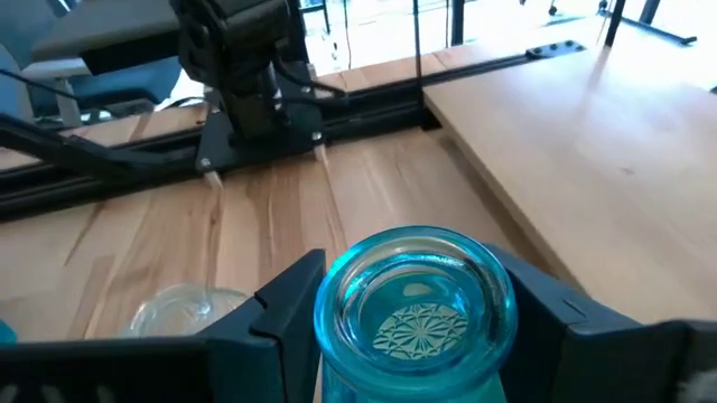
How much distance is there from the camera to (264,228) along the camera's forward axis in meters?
0.300

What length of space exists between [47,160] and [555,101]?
45.0 cm

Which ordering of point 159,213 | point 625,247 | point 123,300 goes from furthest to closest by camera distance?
point 159,213 → point 123,300 → point 625,247

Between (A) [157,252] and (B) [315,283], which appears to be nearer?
(B) [315,283]

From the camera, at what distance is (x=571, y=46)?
1.382 ft

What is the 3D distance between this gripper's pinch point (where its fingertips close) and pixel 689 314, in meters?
0.145

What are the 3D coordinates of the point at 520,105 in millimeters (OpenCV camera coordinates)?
(130, -82, 305)

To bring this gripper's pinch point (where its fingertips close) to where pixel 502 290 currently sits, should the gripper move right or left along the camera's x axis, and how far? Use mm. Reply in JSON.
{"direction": "right", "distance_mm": 19}

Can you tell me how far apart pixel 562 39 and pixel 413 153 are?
0.269 metres

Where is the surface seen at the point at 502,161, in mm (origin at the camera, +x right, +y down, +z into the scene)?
(96, -29, 254)

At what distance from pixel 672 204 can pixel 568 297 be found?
19.1cm

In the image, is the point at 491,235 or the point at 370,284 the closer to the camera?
the point at 370,284

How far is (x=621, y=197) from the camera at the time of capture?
0.215m

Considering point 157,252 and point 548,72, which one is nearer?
point 157,252

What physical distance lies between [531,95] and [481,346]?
0.299 m

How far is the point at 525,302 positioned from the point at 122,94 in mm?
1580

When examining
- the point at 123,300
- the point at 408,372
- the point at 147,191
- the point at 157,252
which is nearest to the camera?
the point at 408,372

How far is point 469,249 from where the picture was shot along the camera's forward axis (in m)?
0.085

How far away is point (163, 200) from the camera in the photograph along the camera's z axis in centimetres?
34.8

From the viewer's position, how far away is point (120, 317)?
253 millimetres

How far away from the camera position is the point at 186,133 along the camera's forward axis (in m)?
0.396

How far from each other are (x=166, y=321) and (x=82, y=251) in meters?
0.220

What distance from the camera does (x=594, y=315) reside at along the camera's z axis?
0.212ft

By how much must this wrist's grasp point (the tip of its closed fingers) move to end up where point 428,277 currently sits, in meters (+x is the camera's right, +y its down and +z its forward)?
(0.004, -0.001, -0.026)

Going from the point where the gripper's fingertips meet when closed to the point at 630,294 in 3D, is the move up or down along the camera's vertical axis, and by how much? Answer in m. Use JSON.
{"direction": "down", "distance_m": 0.025}

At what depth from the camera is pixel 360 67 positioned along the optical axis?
49.0 centimetres

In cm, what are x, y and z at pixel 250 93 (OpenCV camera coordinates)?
(-10.4, -9.8, 32.6)
